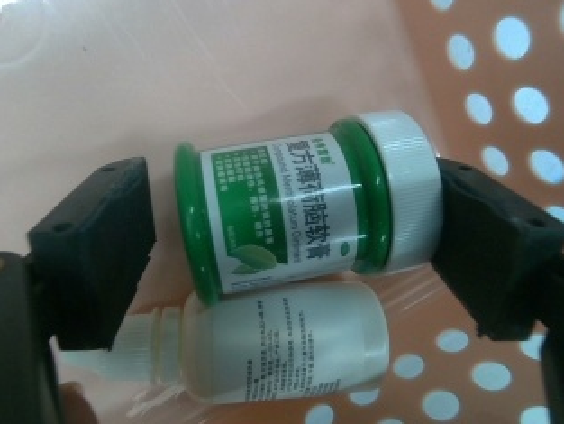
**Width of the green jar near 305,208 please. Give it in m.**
0.033

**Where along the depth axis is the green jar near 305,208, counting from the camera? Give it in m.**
0.081

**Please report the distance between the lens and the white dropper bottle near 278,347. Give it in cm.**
9.6

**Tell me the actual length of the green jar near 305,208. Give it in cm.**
5.4

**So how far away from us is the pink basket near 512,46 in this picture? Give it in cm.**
8.1

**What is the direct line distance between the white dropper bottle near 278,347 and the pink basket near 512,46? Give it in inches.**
3.3

